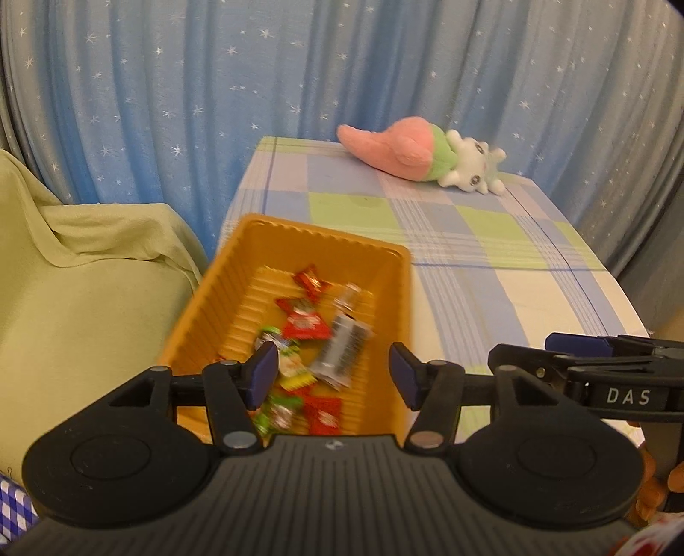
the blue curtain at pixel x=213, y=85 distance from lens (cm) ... 67
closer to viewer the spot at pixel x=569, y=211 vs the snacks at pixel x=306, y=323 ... snacks at pixel x=306, y=323
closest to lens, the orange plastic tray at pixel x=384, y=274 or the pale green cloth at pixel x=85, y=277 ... orange plastic tray
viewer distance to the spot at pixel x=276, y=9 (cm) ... 54
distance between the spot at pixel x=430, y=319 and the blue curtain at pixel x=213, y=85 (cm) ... 74
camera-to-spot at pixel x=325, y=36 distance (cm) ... 61
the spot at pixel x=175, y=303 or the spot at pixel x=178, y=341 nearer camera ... spot at pixel x=178, y=341
